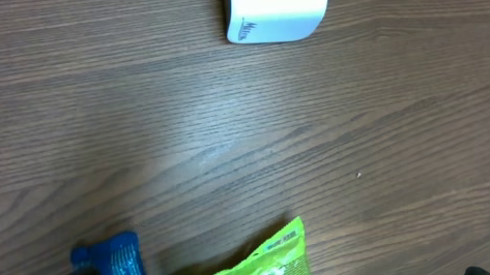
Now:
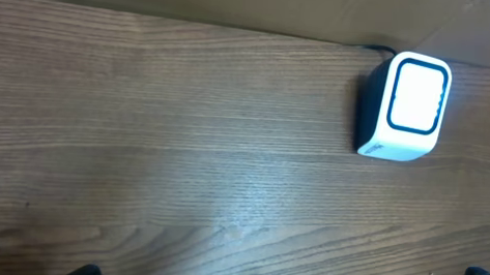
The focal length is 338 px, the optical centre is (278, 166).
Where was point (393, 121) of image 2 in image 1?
out of view
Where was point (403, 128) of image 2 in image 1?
out of view
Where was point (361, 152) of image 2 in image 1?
[233, 40]
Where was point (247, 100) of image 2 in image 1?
out of view
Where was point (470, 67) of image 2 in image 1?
out of view
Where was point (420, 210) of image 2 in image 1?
[333, 99]
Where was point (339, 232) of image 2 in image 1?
[228, 150]
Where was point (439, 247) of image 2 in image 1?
[365, 140]
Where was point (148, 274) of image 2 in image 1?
out of view
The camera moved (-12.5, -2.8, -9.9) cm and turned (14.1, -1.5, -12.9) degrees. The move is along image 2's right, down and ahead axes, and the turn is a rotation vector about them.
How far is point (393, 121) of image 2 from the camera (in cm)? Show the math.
Same point in image 1: out of view, so can't triangulate
Estimated depth ≈ 40.4 cm
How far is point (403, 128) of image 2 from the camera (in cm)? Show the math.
Same point in image 1: out of view, so can't triangulate
Estimated depth ≈ 40.9 cm
